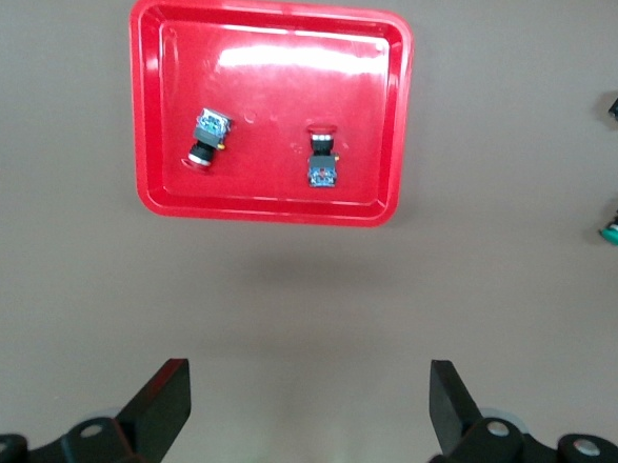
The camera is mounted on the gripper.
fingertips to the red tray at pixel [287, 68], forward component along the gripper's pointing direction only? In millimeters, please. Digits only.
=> 369
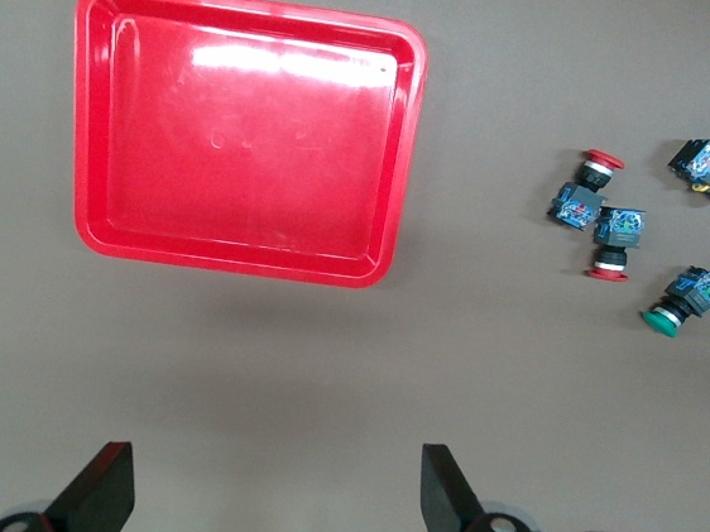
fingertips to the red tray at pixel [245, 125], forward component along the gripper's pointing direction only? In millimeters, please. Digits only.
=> 356
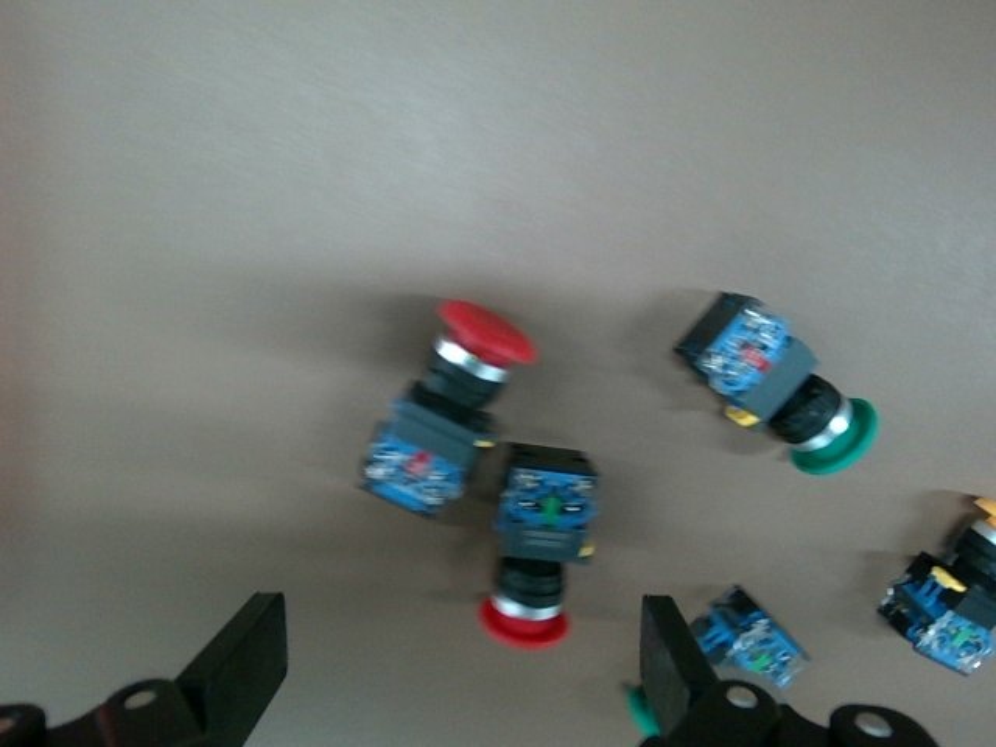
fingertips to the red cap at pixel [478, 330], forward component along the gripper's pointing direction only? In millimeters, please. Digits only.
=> 58
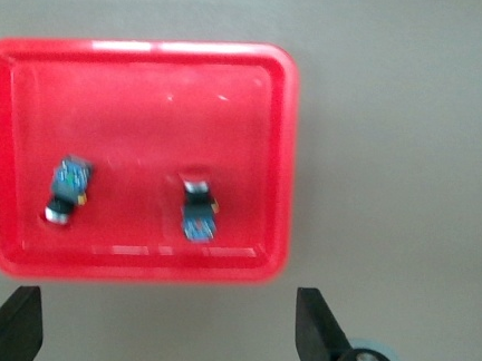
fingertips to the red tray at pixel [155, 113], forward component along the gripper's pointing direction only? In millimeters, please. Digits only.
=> 323
